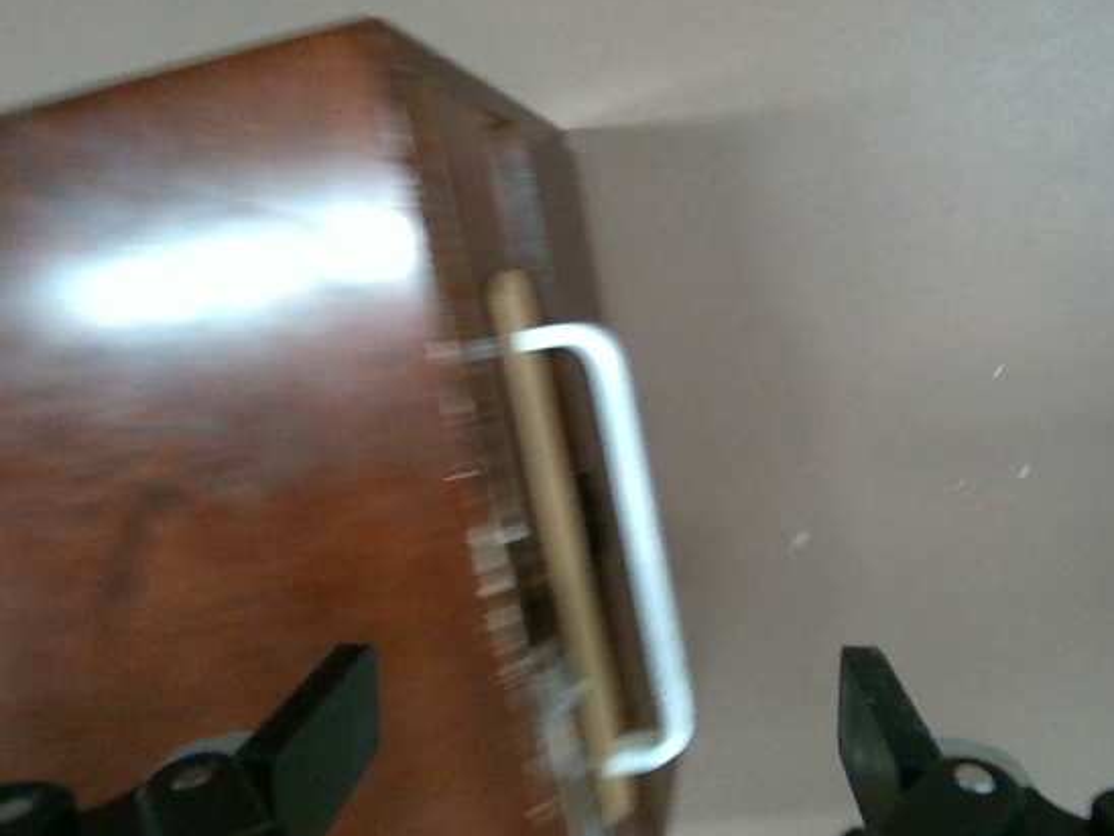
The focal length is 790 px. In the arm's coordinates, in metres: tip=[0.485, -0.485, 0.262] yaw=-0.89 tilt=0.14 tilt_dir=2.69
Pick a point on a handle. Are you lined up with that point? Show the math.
Handle: pixel (635, 544)
Spot straight below the gripper: (699, 431)
Offset right in the picture ≈ -0.014 m
Offset up in the picture ≈ -0.014 m
Picture right, in the arm's axes = (cos(yaw), sin(yaw)) = (cos(-0.89), sin(-0.89)) = (0.629, -0.777)
Picture up, in the arm's axes = (-sin(yaw), cos(yaw)) = (0.777, 0.629)
Move = offset right · picture right + offset up · picture up = -0.014 · (0.629, -0.777) + (-0.014) · (0.777, 0.629) = (-0.020, 0.002) m
Target = tip + move = (0.485, -0.485) + (-0.020, 0.002) = (0.465, -0.483) m
Distance to move = √((-0.020)² + 0.002²) = 0.02010 m
Lined up (within 0.02 m)? 0.02010 ≥ 0.02, so no
